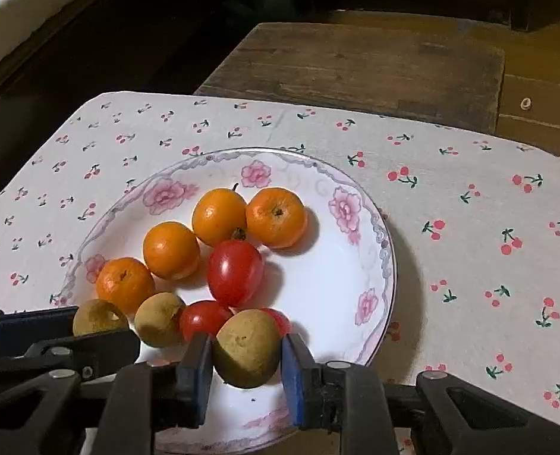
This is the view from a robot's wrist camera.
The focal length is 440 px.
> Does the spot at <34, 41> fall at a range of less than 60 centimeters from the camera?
Yes.
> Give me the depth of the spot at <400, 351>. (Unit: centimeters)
21.3
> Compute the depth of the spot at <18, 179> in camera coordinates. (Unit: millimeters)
376
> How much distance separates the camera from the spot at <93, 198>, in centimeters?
33.6
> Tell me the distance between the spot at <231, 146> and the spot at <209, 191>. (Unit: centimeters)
6.2
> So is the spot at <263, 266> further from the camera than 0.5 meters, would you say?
No.
